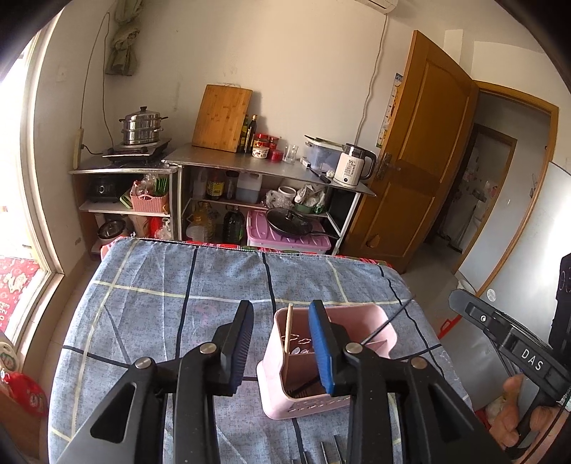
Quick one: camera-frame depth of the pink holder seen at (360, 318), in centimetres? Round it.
27 cm
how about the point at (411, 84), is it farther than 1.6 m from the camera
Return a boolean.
False
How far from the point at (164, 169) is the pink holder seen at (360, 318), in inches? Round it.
42 in
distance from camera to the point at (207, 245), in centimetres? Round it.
51 cm
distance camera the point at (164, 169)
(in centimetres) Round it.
91 cm
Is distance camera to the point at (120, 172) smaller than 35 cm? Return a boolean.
False
